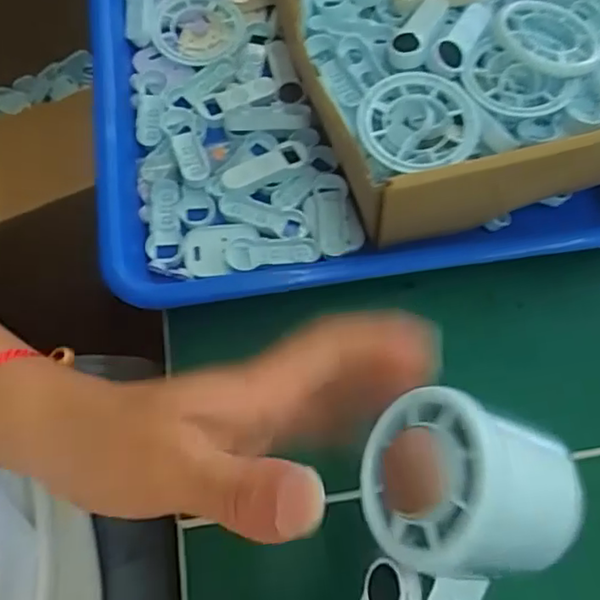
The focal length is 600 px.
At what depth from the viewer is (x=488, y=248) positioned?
0.311m

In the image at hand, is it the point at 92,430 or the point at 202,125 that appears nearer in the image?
the point at 92,430

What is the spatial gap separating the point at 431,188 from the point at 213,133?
0.149 m

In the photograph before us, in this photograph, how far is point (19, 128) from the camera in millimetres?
640

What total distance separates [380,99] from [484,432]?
0.173 metres

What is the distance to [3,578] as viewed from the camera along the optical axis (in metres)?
0.297

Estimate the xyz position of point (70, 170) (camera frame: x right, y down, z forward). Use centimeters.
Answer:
(-24.7, -14.2, 65.4)

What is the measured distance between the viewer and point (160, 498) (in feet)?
0.620

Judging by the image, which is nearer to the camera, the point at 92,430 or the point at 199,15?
the point at 92,430

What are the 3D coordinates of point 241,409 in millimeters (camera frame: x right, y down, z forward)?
(-19, 36, 205)

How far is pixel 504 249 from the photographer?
0.313 m

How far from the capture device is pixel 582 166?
0.939 feet

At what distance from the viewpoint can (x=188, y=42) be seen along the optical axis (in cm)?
38.1

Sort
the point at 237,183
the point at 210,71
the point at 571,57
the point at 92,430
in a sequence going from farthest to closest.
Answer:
the point at 210,71 → the point at 237,183 → the point at 571,57 → the point at 92,430

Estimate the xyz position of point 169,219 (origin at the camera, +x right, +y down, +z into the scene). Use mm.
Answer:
(-72, -45, 336)

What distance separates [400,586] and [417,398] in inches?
2.40

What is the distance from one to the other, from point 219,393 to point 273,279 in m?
0.109

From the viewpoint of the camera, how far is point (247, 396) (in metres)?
0.206

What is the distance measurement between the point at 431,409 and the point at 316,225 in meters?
0.157

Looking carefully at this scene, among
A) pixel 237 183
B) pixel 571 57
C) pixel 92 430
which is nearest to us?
pixel 92 430

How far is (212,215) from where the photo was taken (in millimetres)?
334

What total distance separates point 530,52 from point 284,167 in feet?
0.464

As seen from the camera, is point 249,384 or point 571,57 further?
point 571,57
